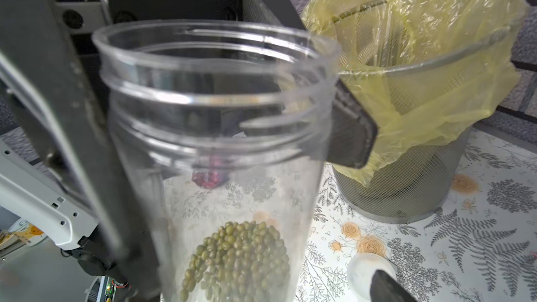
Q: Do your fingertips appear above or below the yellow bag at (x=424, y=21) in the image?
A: The fingertips appear below the yellow bag at (x=424, y=21) in the image.
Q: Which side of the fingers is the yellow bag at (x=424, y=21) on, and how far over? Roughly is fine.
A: 24 cm to the right.
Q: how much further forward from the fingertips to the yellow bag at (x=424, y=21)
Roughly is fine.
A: That'd be 33 cm.
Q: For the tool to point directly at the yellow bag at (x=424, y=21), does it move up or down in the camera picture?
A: Up, in the image.
